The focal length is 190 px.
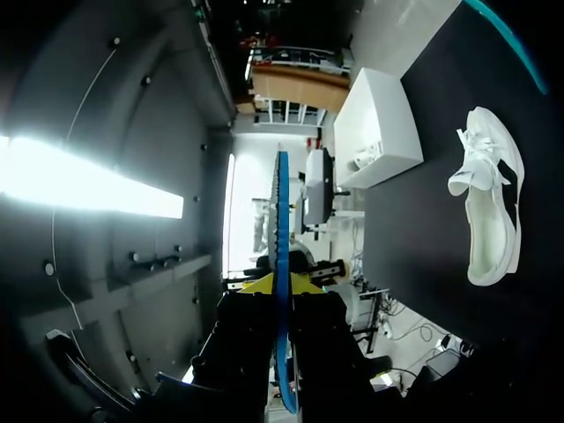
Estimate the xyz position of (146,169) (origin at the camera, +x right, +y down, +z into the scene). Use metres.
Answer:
(-2.269, -0.636, 2.446)

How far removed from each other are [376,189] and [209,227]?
4.662 metres

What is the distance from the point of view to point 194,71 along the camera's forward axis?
274.3cm

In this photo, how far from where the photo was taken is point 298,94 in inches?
122.81

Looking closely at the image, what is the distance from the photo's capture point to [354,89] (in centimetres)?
50.4

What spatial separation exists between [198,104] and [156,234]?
3.154 metres

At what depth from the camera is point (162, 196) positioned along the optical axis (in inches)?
72.51

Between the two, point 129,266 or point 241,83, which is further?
point 241,83

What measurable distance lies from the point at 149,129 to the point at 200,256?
3.105m

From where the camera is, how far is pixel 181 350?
3.016m

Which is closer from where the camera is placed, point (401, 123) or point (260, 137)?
point (401, 123)

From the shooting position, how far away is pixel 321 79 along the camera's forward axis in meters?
2.722

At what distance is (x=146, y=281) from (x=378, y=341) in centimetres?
310.8

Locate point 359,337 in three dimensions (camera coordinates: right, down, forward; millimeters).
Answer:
(935, 1580, 1739)

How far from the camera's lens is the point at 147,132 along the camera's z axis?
228.7cm

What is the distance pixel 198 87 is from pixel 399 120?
4349mm

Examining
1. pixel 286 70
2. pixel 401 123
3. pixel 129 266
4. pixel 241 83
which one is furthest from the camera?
pixel 241 83

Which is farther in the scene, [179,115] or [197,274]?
[197,274]

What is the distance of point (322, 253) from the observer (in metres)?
3.780

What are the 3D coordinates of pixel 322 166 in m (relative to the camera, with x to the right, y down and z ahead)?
(0.360, -0.383, 1.654)

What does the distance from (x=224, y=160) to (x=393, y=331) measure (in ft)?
16.745

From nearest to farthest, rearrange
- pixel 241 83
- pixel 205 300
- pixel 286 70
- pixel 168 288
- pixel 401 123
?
pixel 401 123 < pixel 286 70 < pixel 168 288 < pixel 241 83 < pixel 205 300

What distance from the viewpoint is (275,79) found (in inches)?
108.51
